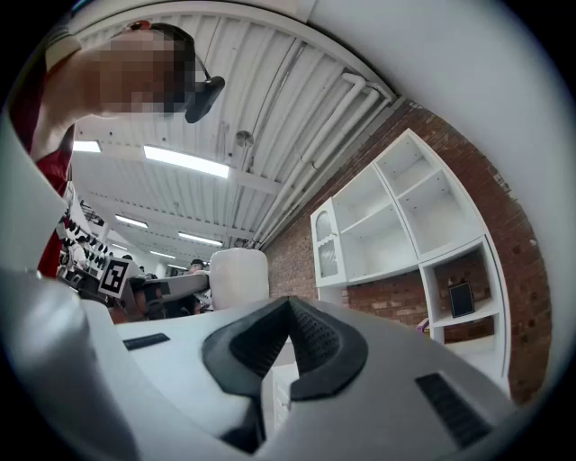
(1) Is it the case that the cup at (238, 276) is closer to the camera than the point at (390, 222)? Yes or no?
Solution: Yes.
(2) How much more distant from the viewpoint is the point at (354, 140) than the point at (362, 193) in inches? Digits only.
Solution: 8.2
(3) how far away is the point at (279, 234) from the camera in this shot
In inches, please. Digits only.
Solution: 114.5
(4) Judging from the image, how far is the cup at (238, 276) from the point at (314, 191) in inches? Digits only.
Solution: 72.7
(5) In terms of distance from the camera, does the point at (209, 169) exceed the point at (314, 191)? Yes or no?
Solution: No.
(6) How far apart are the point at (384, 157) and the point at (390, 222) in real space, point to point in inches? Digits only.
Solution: 16.1
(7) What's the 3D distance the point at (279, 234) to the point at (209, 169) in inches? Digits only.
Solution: 72.8
